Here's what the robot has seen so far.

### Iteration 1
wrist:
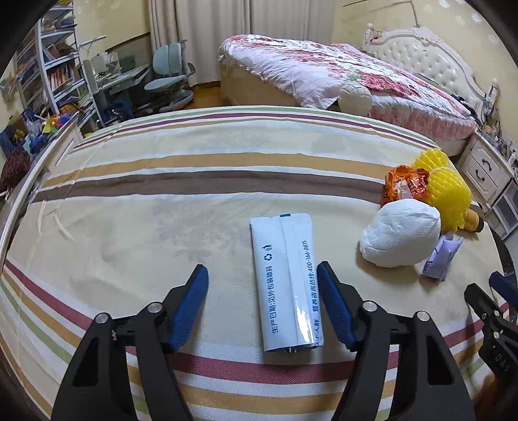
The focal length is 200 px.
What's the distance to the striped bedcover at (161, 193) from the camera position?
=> around 16.5 centimeters
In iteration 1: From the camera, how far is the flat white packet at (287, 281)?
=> around 10.5 centimeters
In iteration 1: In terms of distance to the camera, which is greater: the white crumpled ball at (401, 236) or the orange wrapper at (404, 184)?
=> the orange wrapper

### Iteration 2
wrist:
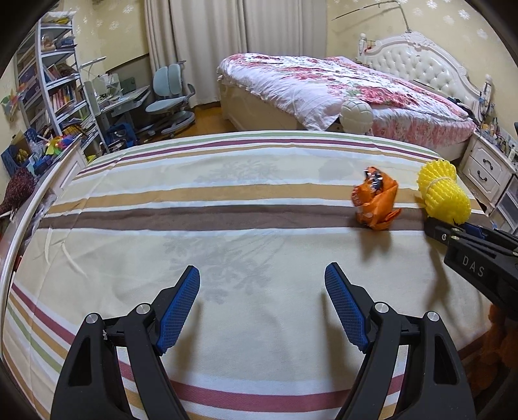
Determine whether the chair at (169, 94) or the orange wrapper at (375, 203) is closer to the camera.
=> the orange wrapper

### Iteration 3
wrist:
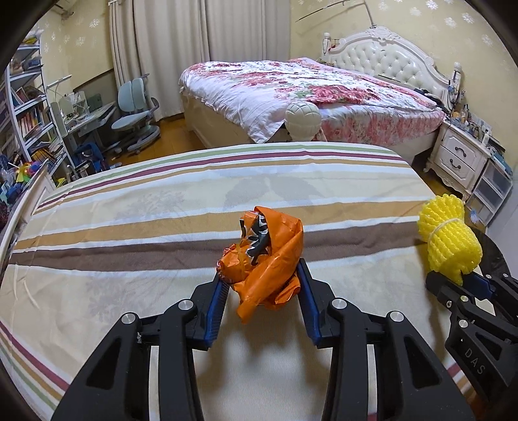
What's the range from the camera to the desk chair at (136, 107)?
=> around 167.1 centimeters
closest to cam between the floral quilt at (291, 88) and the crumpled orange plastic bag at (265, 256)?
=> the crumpled orange plastic bag
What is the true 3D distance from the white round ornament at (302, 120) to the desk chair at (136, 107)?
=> around 222.5 centimeters
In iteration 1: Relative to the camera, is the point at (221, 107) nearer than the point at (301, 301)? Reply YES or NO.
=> NO
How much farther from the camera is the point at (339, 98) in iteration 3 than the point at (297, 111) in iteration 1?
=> 25.5 centimeters
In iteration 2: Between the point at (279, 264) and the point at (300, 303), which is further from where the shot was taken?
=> the point at (279, 264)
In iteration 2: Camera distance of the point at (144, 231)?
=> around 16.9 centimeters
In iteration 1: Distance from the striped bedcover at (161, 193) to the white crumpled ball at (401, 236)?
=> around 19.3 centimeters
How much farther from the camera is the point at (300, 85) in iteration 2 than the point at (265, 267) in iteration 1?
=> 45.8 centimeters
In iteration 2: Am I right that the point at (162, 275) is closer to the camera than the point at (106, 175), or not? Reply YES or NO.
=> YES
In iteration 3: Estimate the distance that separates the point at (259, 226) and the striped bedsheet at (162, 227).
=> around 12.0 centimeters
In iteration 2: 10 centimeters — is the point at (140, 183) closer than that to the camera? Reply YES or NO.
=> NO
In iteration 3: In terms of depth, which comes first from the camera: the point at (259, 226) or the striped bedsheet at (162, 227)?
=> the point at (259, 226)
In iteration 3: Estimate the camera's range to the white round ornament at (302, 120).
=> around 42.4 centimeters
